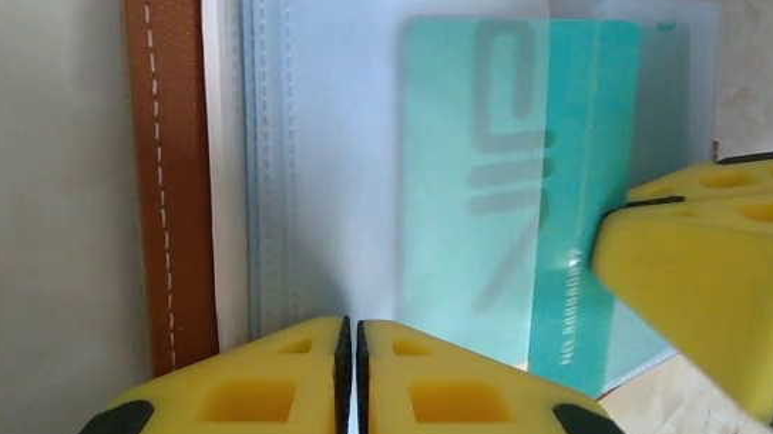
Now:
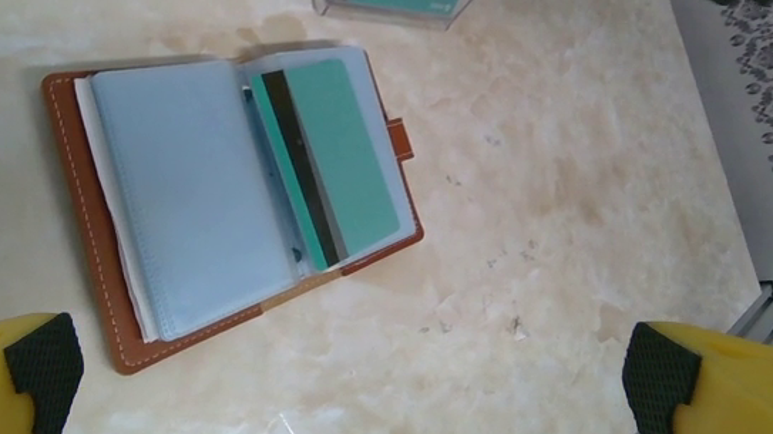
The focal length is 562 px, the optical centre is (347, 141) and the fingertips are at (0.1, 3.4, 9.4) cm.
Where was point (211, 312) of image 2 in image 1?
out of view
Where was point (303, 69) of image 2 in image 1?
[629, 30]
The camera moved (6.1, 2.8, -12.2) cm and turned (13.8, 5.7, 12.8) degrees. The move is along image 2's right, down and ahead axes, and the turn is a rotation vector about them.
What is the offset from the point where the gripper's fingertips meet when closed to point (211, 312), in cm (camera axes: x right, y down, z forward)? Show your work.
In image 1: out of view, so can't triangulate
Estimated depth ≈ 19.9 cm
Right of the camera = (x − centre x) × depth ÷ focal length = (211 − 347) × 19.9 ÷ 562 = -4.8 cm
Down from the camera = (y − centre y) × depth ÷ focal length = (312 − 141) × 19.9 ÷ 562 = 6.1 cm
Offset = (right, down, depth) − fingertips = (-4.8, 6.1, 19.9) − (0.1, 3.4, 9.4) = (-4.9, 2.7, 10.5) cm
Between the fingers? no
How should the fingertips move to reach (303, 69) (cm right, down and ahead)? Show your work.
In image 1: (629, 30)
Lens distortion: small
Corrected for the turn = (629, 30) rotated by (-13.8, -5.7, -12.8) degrees = (541, 118)
Shift in x = 541 − 303 = 238 px
Pixels from centre = 541 − 347 = 194 px
Depth = (focal length × move right − pixels from centre × move ahead) ÷ shift = (562 × 6.1 − 194 × (-12.2)) ÷ 238 = (3428.2 − (-2366.8)) ÷ 238 = 5795 ÷ 238 = 24.3 cm
Right of the camera = (x − centre x) × depth ÷ focal length = (303 − 347) × 24.3 ÷ 562 = -1.9 cm
Down from the camera = (y − centre y) × depth ÷ focal length = (69 − 141) × 24.3 ÷ 562 = -3.1 cm
Offset = (right, down, depth) − fingertips = (-1.9, -3.1, 24.3) − (0.1, 3.4, 9.4) = (-2.0, -6.5, 14.9) cm
Between the fingers? no
